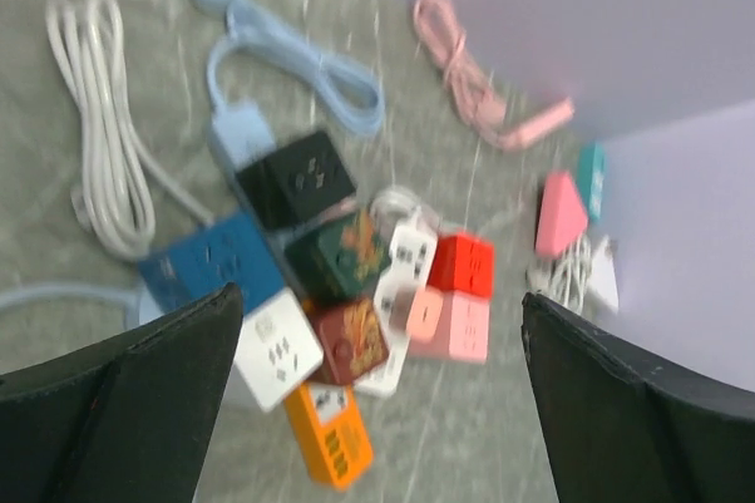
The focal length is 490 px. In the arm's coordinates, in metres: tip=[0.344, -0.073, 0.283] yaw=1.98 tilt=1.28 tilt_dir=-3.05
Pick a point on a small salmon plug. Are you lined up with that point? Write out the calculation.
Small salmon plug: at (423, 312)
Where the gripper would land, going straight down: (108, 336)
Gap right in the image ≈ 0.212 m
Gap up in the image ≈ 0.028 m
Image right, in the arm's axes = (cos(yaw), sin(yaw)) = (cos(1.98), sin(1.98)) = (-0.398, 0.917)
Image up, in the arm's axes = (-sin(yaw), cos(yaw)) = (-0.917, -0.398)
Move = gap right × image right + gap up × image up = 0.212 × (-0.398, 0.917) + 0.028 × (-0.917, -0.398) = (-0.110, 0.183) m
Goal = tip + move = (0.344, -0.073) + (-0.110, 0.183) = (0.234, 0.110) m
Distance to move = √((-0.110)² + 0.183²) = 0.214 m
Lined up (within 0.02 m)? 0.214 ≥ 0.02, so no
